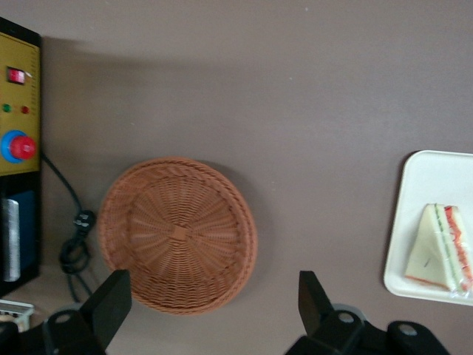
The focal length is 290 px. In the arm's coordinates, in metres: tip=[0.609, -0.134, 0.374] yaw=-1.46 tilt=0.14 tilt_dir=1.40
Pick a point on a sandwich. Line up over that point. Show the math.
Sandwich: pixel (439, 262)
Where the gripper would land: (257, 184)
Error right in the picture ≈ 0.283 m
Error up in the picture ≈ -0.110 m
Picture right, in the arm's axes = (cos(yaw), sin(yaw)) = (cos(-1.46), sin(-1.46)) = (0.111, -0.994)
Picture up, in the arm's axes = (-sin(yaw), cos(yaw)) = (0.994, 0.111)
Move = error right · picture right + error up · picture up = 0.283 · (0.111, -0.994) + (-0.110) · (0.994, 0.111) = (-0.078, -0.294) m
Goal = tip + move = (0.609, -0.134) + (-0.078, -0.294) = (0.531, -0.428) m
Distance to move = √((-0.078)² + (-0.294)²) = 0.304 m
Lined up already (within 0.02 m)? 0.304 ≥ 0.02, so no
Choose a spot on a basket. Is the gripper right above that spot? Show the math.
Basket: pixel (176, 223)
Where the gripper would land: (257, 184)
Error right in the picture ≈ -0.154 m
Error up in the picture ≈ -0.075 m
Picture right, in the arm's axes = (cos(yaw), sin(yaw)) = (cos(-1.46), sin(-1.46)) = (0.111, -0.994)
Picture up, in the arm's axes = (-sin(yaw), cos(yaw)) = (0.994, 0.111)
Move = error right · picture right + error up · picture up = -0.154 · (0.111, -0.994) + (-0.075) · (0.994, 0.111) = (-0.092, 0.145) m
Goal = tip + move = (0.609, -0.134) + (-0.092, 0.145) = (0.517, 0.011) m
Distance to move = √((-0.092)² + 0.145²) = 0.172 m
Lined up (within 0.02 m)? 0.172 ≥ 0.02, so no
